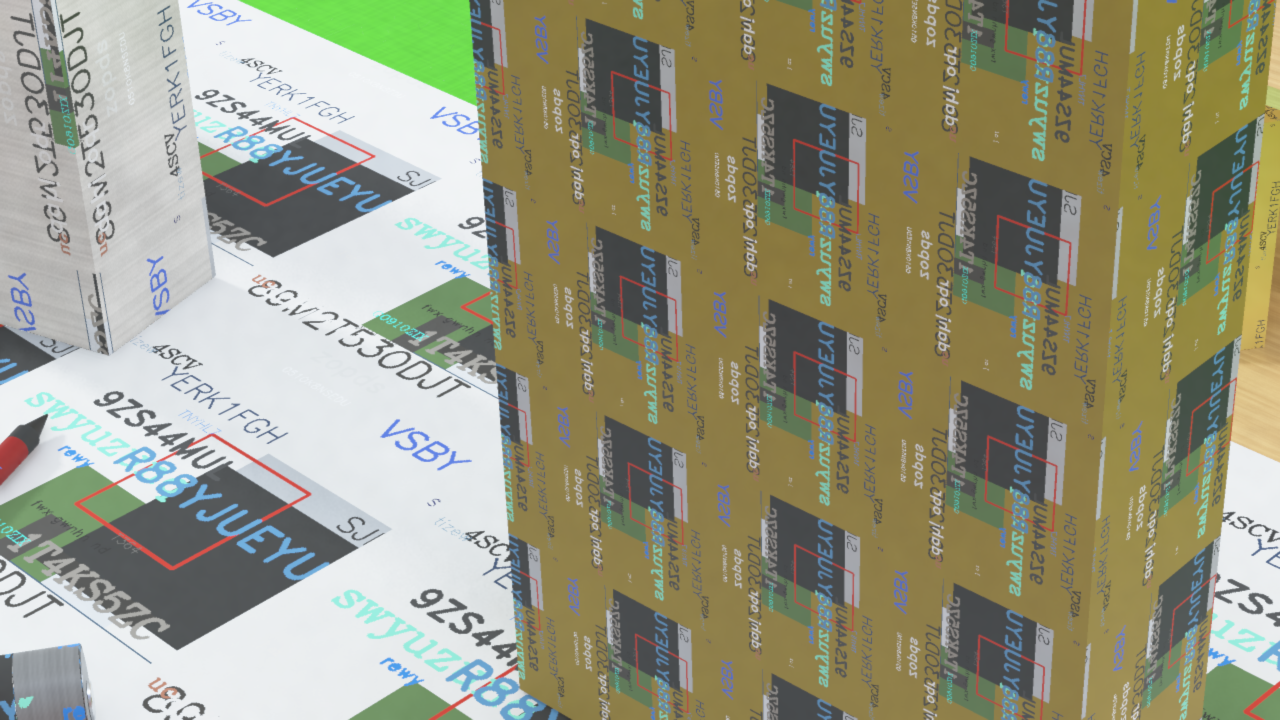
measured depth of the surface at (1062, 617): 59.7 centimeters
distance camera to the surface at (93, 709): 74.0 centimeters
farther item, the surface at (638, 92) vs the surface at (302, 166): The surface at (302, 166)
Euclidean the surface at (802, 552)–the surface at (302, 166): 45.8 centimeters
